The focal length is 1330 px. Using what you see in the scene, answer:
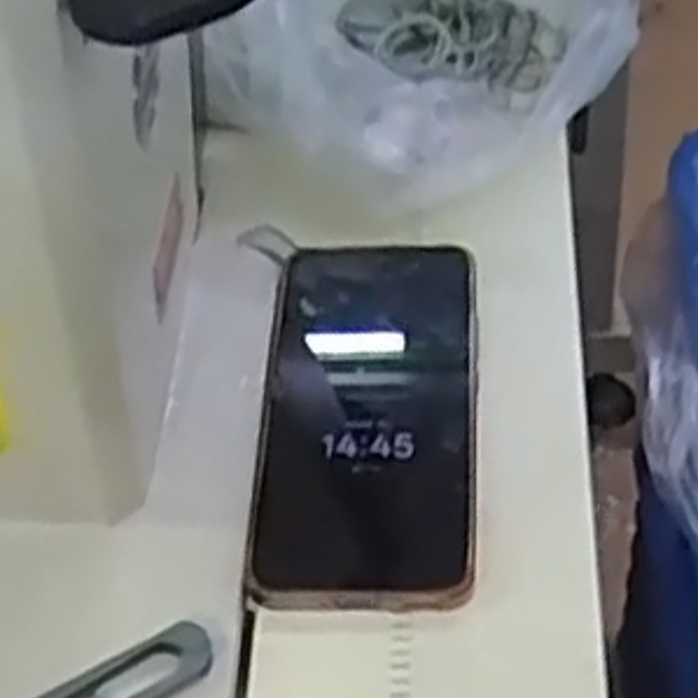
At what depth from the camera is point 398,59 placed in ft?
1.942

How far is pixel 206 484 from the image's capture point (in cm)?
46.9

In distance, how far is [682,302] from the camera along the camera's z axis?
2.547ft

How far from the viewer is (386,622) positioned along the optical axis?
1.420 feet

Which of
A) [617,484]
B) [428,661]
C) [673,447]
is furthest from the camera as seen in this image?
[617,484]

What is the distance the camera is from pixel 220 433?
48.0cm

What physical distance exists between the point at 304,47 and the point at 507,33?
0.419 ft

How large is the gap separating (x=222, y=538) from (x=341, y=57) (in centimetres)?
19.4

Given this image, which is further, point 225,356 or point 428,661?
point 225,356

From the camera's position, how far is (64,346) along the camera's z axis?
15.25 inches

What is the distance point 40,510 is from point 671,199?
514mm

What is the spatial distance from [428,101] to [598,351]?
0.855m

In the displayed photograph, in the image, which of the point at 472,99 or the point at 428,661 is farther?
the point at 472,99

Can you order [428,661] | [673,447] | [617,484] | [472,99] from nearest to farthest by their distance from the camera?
[428,661] < [472,99] < [673,447] < [617,484]

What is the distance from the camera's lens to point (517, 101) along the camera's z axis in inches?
23.45

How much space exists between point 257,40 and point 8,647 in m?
0.264

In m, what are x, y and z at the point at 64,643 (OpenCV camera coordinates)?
(-0.093, 0.096, 0.430)

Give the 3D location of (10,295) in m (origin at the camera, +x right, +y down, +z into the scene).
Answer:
(-0.094, -0.015, 0.370)

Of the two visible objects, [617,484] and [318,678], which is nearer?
[318,678]

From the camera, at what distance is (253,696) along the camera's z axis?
16.53 inches

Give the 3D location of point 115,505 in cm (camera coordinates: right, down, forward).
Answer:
(-8.0, 5.4, 45.6)

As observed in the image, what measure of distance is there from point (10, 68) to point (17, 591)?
19.8 centimetres

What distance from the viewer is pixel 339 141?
0.529 metres
